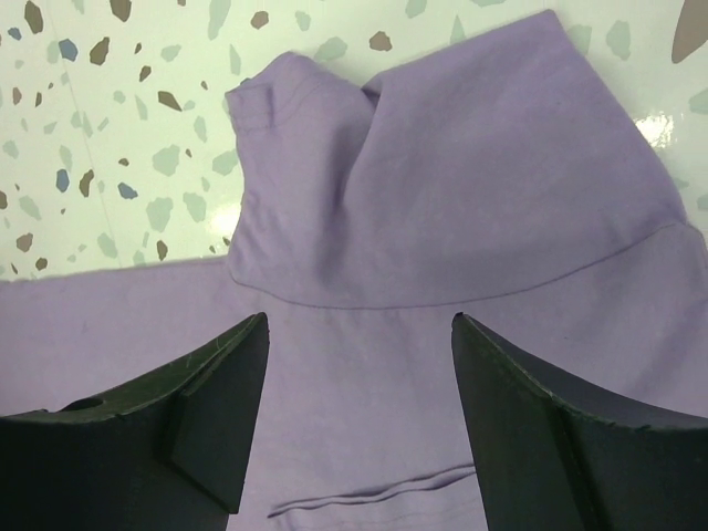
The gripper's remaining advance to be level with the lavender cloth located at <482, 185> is 75 mm.
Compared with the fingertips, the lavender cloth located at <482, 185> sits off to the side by 56 mm right.
